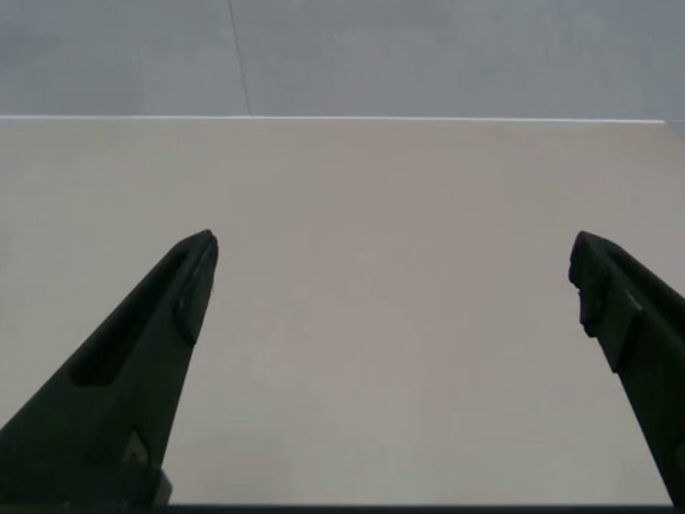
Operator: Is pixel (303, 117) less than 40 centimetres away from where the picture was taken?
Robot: No
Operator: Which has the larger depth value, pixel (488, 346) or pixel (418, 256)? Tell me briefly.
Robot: From the camera's viewpoint, the farther of pixel (488, 346) and pixel (418, 256) is pixel (418, 256).
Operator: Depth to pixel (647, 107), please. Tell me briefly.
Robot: Pixel (647, 107) is at a depth of 68.0 centimetres.
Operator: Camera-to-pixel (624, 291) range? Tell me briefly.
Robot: In camera coordinates, pixel (624, 291) has a depth of 9.4 centimetres.
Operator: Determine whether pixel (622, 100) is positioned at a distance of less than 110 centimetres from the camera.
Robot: Yes
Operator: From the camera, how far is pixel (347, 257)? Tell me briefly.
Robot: The range from the camera to pixel (347, 257) is 45.9 centimetres.
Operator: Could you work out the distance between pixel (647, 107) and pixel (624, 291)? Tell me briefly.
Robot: The distance from pixel (647, 107) to pixel (624, 291) is 74.8 centimetres.
